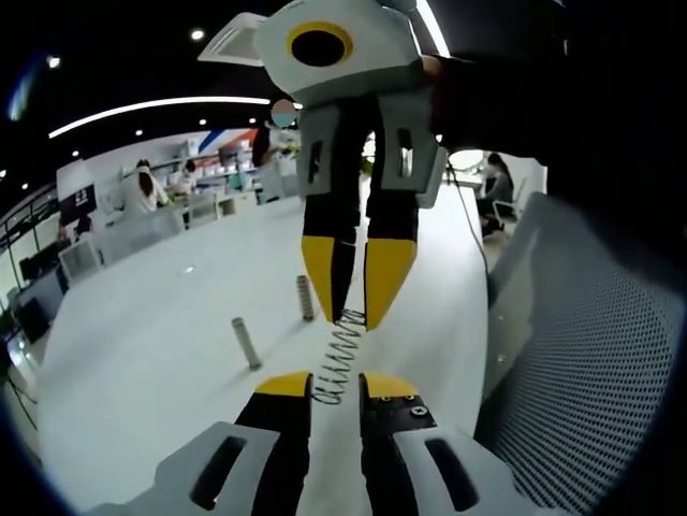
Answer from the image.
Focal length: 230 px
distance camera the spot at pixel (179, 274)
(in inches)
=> 17.4 inches
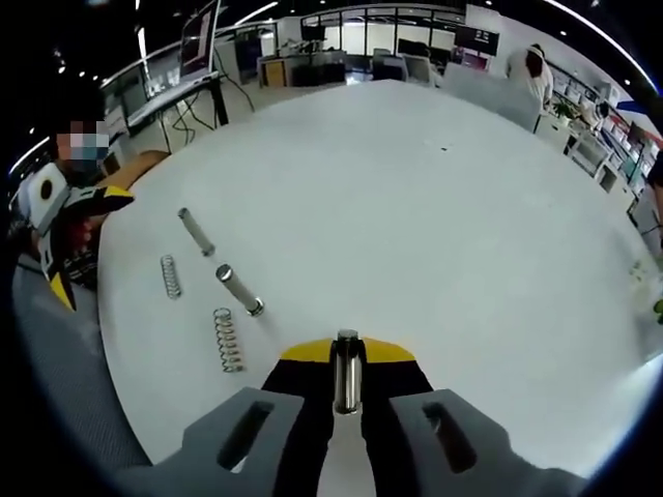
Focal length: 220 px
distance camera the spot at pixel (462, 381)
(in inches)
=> 4.9 inches
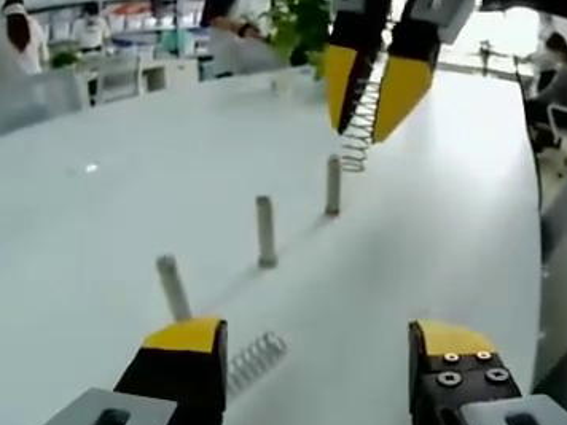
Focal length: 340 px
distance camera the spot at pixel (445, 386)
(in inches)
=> 2.6 inches
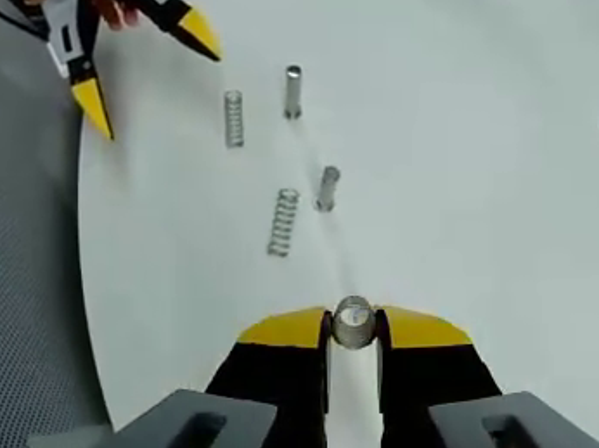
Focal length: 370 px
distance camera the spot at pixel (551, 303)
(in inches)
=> 10.7 inches
